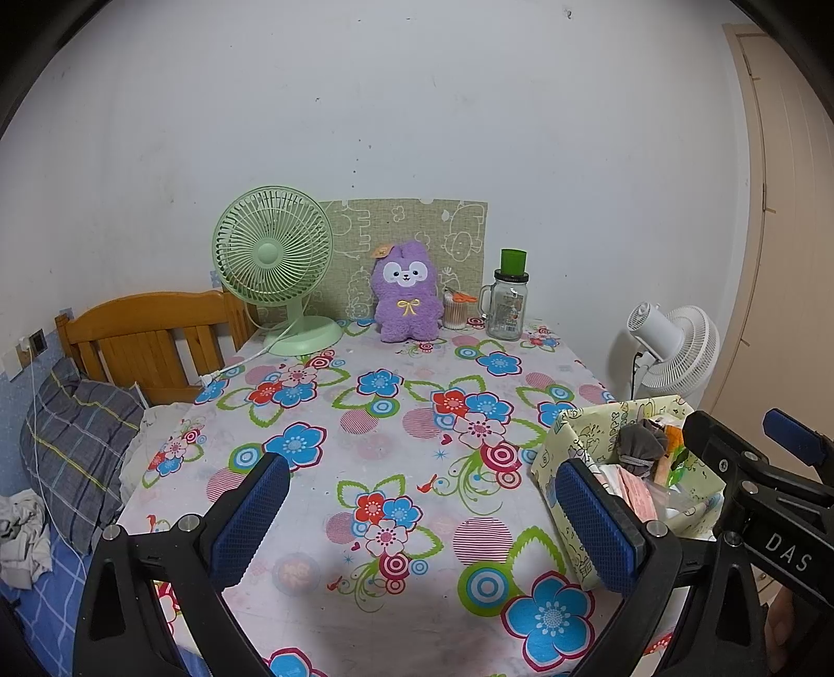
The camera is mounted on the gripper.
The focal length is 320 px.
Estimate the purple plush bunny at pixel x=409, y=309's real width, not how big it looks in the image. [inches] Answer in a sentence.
Measured across, the purple plush bunny at pixel x=409, y=309 comes to 4.6 in.
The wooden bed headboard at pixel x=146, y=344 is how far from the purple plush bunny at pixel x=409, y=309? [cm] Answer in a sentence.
The straight-line distance between the purple plush bunny at pixel x=409, y=309 and the wooden bed headboard at pixel x=146, y=344 is 78.8 cm.
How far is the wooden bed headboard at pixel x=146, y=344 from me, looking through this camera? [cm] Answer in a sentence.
The wooden bed headboard at pixel x=146, y=344 sits 68.5 cm from the camera.
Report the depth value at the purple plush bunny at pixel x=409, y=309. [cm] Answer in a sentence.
From the viewpoint of this photo, the purple plush bunny at pixel x=409, y=309 is 62.1 cm away.
